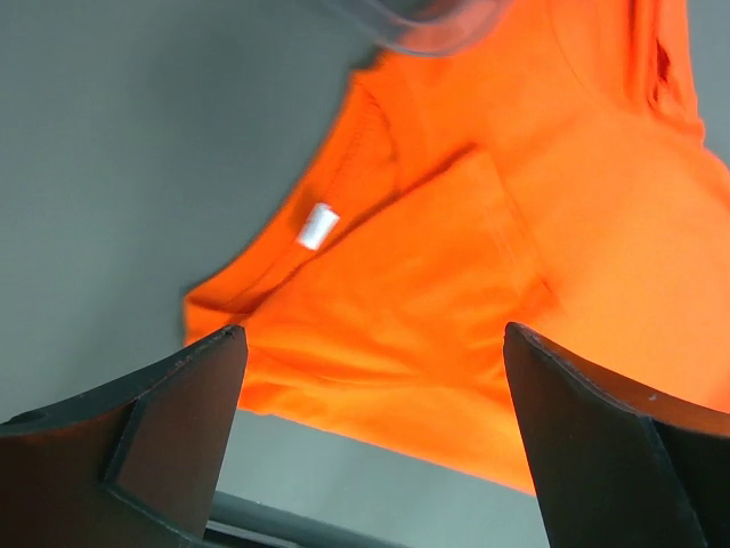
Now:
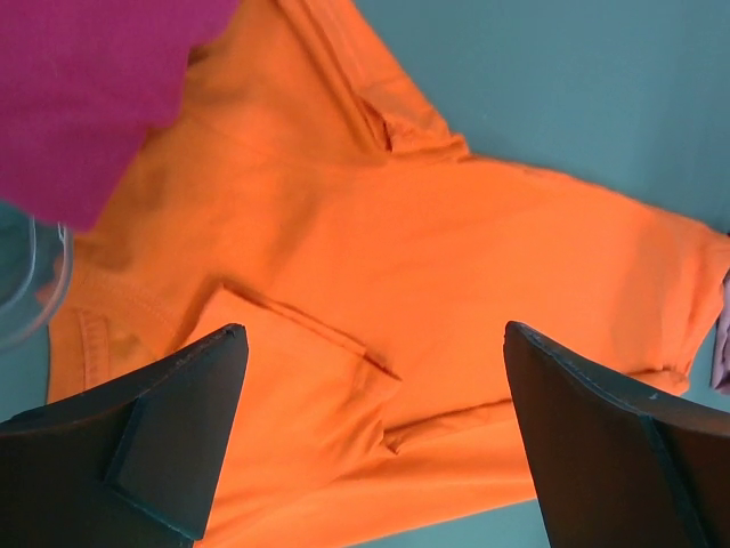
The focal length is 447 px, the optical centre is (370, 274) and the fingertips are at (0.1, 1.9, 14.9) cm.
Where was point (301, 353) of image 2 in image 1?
[502, 246]
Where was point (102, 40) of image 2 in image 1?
out of view
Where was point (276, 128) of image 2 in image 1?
[583, 41]
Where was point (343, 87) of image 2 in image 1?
[647, 32]
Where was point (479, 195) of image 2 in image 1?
[691, 185]
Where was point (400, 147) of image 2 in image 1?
[663, 105]
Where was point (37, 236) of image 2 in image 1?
out of view
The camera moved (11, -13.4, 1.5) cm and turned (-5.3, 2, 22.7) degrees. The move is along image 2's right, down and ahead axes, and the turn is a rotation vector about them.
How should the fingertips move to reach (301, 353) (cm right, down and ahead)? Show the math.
Same point in image 1: (502, 246)
Lens distortion: small
Corrected for the turn = (502, 246) rotated by (5.3, -2, -22.7) degrees = (458, 159)
Shift in y = 159 - 353 = -194 px
Pixels from centre = 159 - 274 = -115 px
Depth = (focal length × move down - pixels from centre × move ahead) / shift = (447 × (-13.4) - (-115) × 1.5) / (-194) = (-5989.8 - (-172.5)) / (-194) = -5817.3 / (-194) = 30.0 cm
Right of the camera = (x - centre x) × depth / focal length = (301 - 370) × 30.0 / 447 = -4.6 cm
Down from the camera = (y - centre y) × depth / focal length = (353 - 274) × 30.0 / 447 = 5.3 cm
Offset = (right, down, depth) - fingertips = (-4.6, 5.3, 30.0) - (0.1, 1.9, 14.9) = (-4.7, 3.4, 15.1) cm
Between the fingers? no
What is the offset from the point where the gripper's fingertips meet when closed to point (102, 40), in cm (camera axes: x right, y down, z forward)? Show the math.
Same point in image 1: out of view, so can't triangulate
Estimated depth ≈ 13.5 cm
Right of the camera ≈ -8.2 cm
Down from the camera ≈ -7.2 cm
Offset = (right, down, depth) - fingertips = (-8.2, -7.2, 13.5) - (0.1, 1.9, 14.9) = (-8.3, -9.1, -1.4) cm
Between the fingers? no
